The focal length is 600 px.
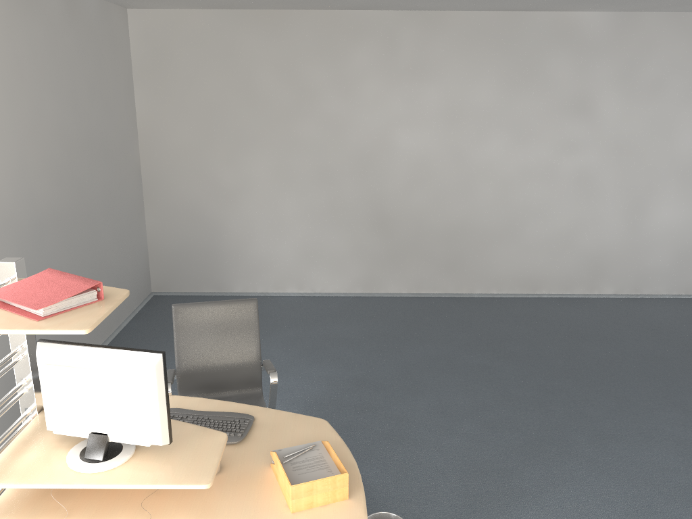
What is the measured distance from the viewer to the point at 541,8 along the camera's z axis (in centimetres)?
574

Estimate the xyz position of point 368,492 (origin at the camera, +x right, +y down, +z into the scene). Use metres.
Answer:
(0.13, 1.34, 3.45)

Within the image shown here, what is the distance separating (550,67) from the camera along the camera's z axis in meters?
6.09

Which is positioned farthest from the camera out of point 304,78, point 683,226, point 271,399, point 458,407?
point 683,226

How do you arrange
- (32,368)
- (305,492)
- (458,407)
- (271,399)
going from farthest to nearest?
(458,407) → (271,399) → (32,368) → (305,492)

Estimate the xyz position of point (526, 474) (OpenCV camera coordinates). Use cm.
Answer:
(109, 130, 362)

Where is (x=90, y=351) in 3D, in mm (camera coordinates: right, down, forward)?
(-946, 339, 2217)

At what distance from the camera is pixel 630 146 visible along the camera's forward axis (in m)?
6.31

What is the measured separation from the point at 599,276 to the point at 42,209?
5583 mm

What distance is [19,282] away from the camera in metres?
2.25

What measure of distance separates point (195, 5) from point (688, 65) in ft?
16.2

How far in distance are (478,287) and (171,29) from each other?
4.23 m

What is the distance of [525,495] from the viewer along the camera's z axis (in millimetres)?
3436

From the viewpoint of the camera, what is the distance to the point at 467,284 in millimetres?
6721

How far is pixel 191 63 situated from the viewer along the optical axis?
608cm

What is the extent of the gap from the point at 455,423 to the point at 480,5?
3.78 m

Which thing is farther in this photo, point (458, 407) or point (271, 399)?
point (458, 407)

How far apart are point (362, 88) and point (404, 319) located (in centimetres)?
240

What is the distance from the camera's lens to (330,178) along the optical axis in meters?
6.39

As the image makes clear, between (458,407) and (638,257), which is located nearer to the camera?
(458,407)

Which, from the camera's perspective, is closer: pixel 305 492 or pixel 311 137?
pixel 305 492

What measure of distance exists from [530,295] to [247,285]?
3180mm

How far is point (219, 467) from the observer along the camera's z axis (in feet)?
8.01
